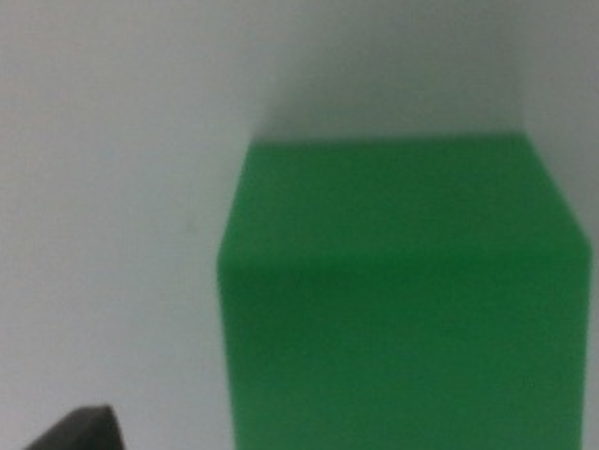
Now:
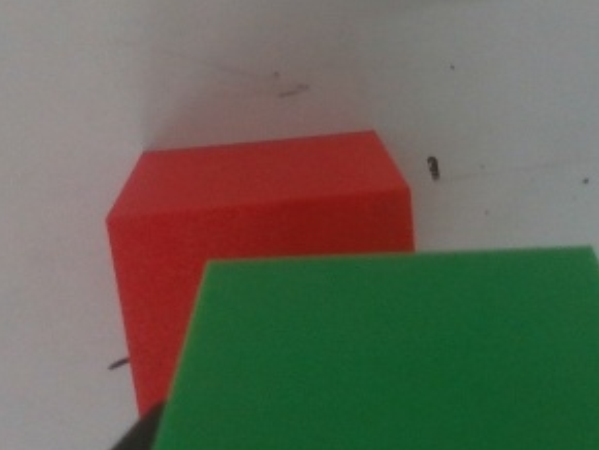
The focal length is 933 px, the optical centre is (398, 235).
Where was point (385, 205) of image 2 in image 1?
moved
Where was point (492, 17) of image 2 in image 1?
out of view
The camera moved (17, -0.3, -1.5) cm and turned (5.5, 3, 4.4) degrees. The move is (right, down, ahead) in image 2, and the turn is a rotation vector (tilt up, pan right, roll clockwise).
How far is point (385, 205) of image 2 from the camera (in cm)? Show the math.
In image 1: it moved, so can't triangulate
Depth by eye ≈ 14.7 cm
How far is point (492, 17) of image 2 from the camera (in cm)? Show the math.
In image 1: out of view, so can't triangulate
Depth by eye ≈ 18.7 cm
